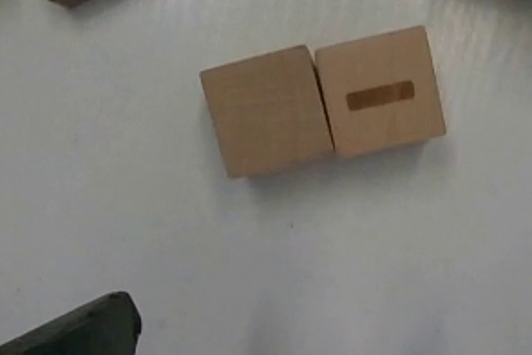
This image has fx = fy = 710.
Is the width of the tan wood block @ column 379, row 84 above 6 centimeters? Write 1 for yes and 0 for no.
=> 0
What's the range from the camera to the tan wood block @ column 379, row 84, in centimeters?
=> 19.0 centimeters
